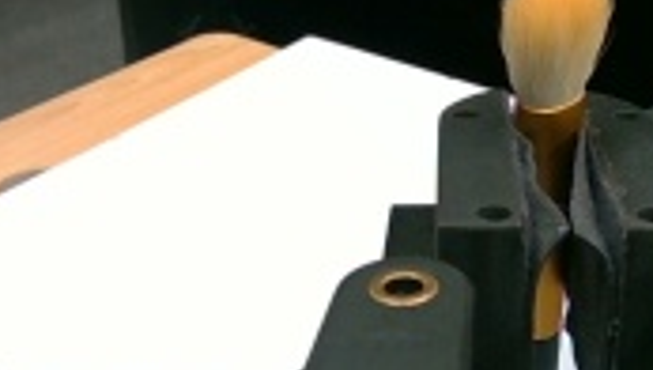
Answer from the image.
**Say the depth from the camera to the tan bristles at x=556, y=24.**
3.9 in

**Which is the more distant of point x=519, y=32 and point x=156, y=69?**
point x=156, y=69

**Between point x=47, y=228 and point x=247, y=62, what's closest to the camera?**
point x=47, y=228

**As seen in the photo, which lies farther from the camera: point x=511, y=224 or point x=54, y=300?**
point x=54, y=300

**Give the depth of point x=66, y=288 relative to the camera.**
16.2 in

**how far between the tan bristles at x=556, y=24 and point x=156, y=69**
22.9 in

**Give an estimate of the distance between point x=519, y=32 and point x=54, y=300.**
13.5 in

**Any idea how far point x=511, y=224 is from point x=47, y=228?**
15.9 in

